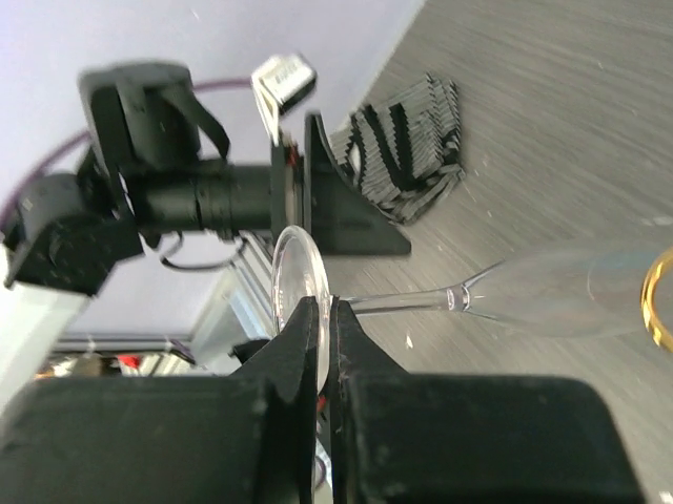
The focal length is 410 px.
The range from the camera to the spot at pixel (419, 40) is 594 mm.
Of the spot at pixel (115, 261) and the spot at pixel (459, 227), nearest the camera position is the spot at pixel (115, 261).
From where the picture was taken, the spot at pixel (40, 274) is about 271 mm away.
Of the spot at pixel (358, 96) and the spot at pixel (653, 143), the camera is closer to the spot at pixel (653, 143).
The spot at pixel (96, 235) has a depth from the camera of 273 mm.
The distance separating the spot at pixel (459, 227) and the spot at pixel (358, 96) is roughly 303 mm.
